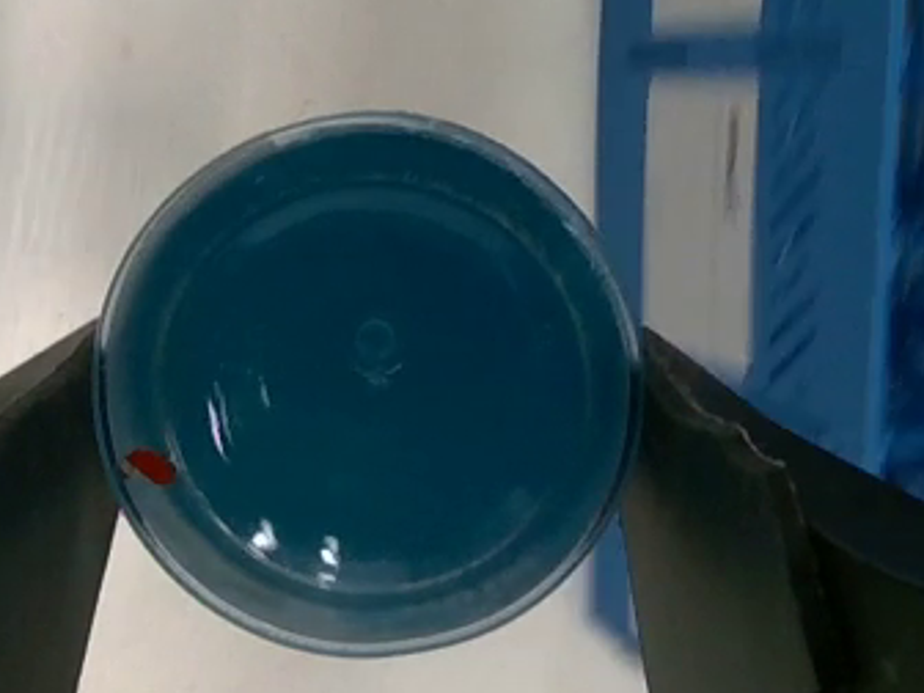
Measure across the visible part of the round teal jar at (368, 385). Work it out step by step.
True size ≈ 6.5 cm
Edge pixels: (368, 114), (368, 655)
Size in the image = 655 − 114 = 541 px
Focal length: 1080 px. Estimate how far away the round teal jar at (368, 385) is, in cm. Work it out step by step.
Depth = focal length × true size / size in the image = 1080 × 6.5 / 541 = 13.0 cm
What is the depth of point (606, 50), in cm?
37.7
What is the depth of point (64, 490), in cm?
11.8
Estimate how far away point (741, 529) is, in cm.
8.7
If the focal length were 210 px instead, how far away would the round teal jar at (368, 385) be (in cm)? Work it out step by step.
Depth = focal length × true size / size in the image = 210 × 6.5 / 541 = 2.5 cm
